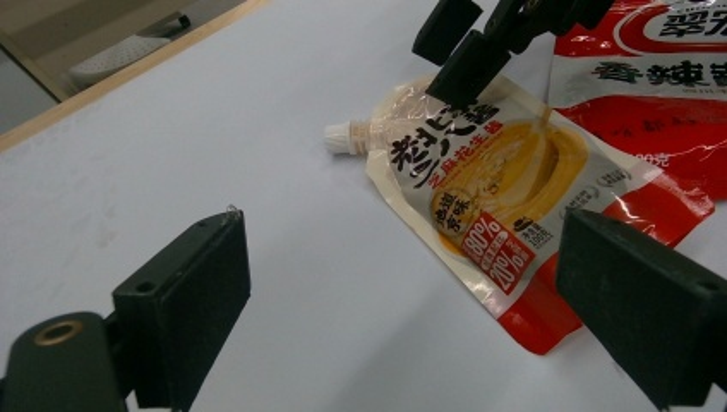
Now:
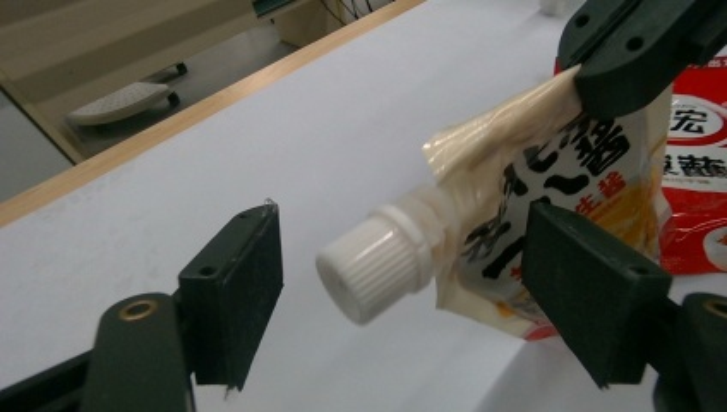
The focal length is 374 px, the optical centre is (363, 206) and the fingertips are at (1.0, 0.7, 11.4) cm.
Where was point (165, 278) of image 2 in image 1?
[122, 217]
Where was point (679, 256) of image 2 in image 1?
[703, 177]
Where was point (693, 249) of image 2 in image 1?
[721, 167]
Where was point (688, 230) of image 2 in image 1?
[714, 147]
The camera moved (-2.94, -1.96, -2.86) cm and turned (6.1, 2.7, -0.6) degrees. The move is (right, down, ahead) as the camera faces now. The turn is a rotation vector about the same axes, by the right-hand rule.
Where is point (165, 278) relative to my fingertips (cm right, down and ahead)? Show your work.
Match in image 1: (122, 217)
Lens distortion: small
With the camera's turn undone = (122, 217) rotated by (-6.1, -2.7, 0.6) degrees = (94, 255)
Parallax in x = 94 - 165 = -71 px
Pixels from centre = 94 - 363 = -269 px
Depth = (focal length × move right - pixels from centre × move ahead) / parallax = (374 × (-2.94) - (-269) × (-2.86)) / (-71) = (-1099.56 - 769.34) / (-71) = -1868.9 / (-71) = 26.3 cm
Right of the camera ≈ -14.1 cm
Down from the camera ≈ 5.2 cm
From the fingertips = (right, down, depth) - fingertips = (-14.1, 5.2, 26.3) - (1.0, 0.7, 11.4) = (-15.1, 4.5, 14.9) cm
Between the fingers? no
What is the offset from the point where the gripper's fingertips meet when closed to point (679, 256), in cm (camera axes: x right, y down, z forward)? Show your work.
Match in image 1: (703, 177)
Lens distortion: small
With the camera's turn undone = (703, 177) rotated by (-6.1, -2.7, 0.6) degrees = (672, 221)
Parallax in y = 221 - 256 = -35 px
Pixels from centre = 221 - 206 = 15 px
Depth = (focal length × move down - pixels from centre × move ahead) / parallax = (374 × (-1.96) - 15 × (-2.86)) / (-35) = (-733.04 - (-42.9)) / (-35) = -690.14 / (-35) = 19.7 cm
Right of the camera ≈ 16.9 cm
Down from the camera ≈ 2.7 cm
From the fingertips = (right, down, depth) - fingertips = (16.9, 2.7, 19.7) - (1.0, 0.7, 11.4) = (15.9, 2.0, 8.3) cm
Between the fingers? no
